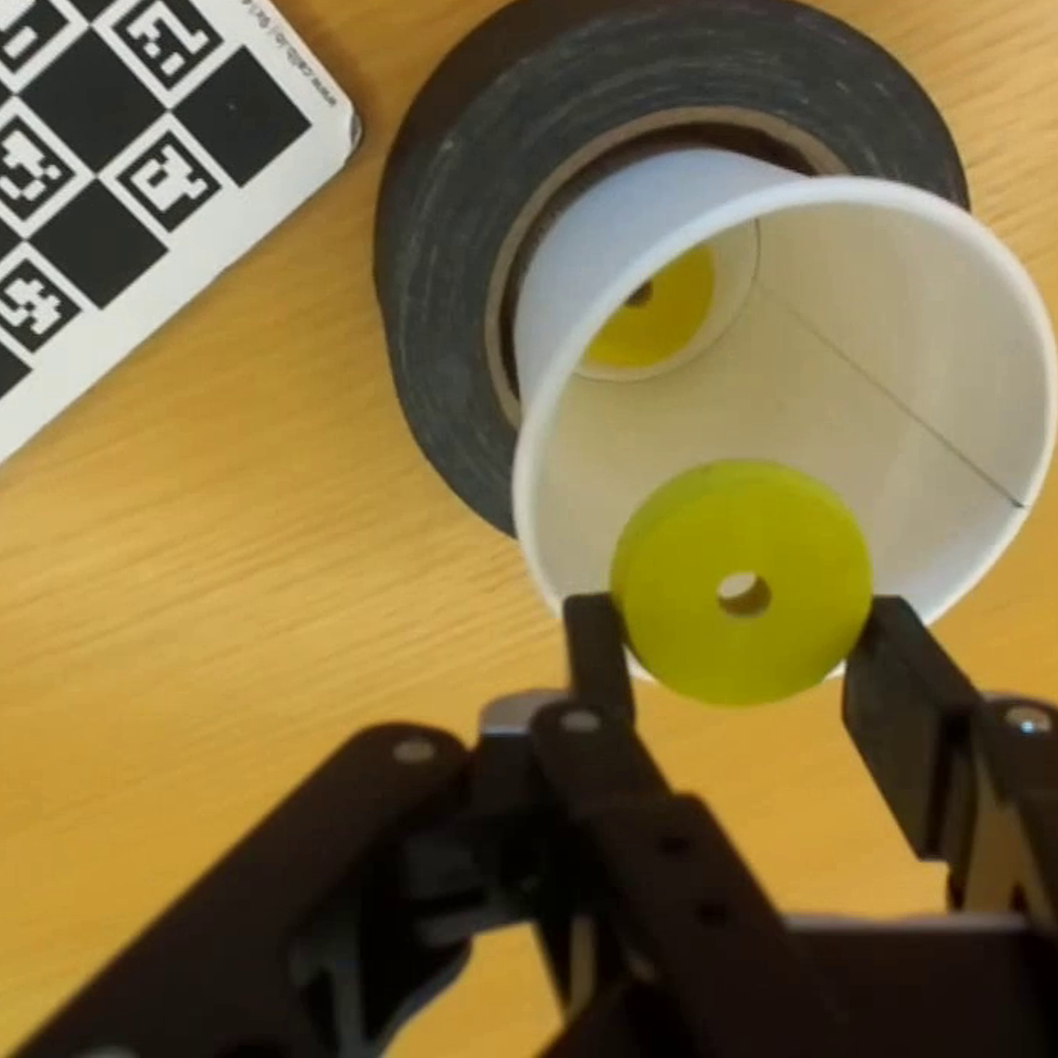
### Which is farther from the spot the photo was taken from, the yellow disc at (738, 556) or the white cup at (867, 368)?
The white cup.

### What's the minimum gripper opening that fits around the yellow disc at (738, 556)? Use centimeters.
3.4 centimetres.

